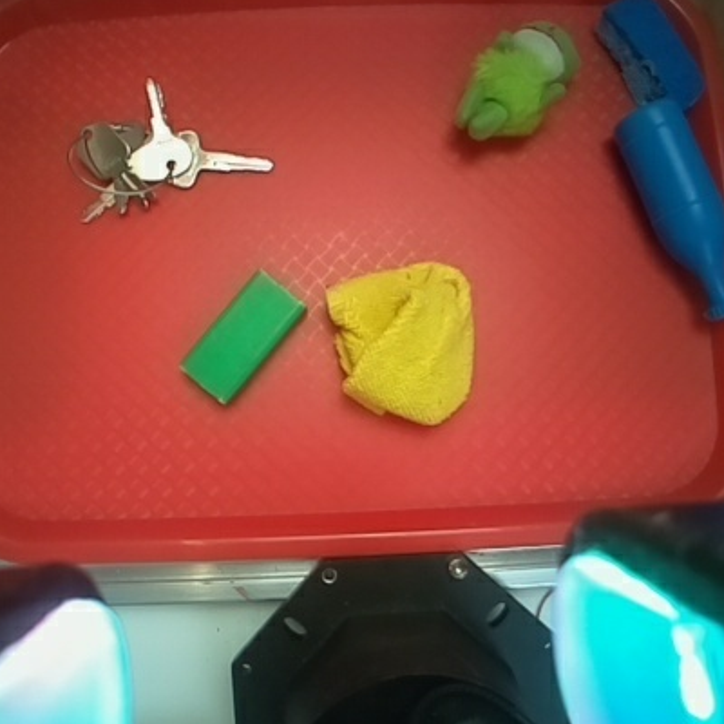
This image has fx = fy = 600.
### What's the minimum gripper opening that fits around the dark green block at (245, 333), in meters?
0.03 m.

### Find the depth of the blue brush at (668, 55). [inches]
12 in.

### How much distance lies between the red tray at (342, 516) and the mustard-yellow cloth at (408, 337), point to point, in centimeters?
9 cm.

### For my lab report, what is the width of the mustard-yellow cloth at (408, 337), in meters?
0.07 m.

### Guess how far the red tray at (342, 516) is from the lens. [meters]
0.29 m.

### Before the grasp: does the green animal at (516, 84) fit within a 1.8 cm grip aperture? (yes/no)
No.

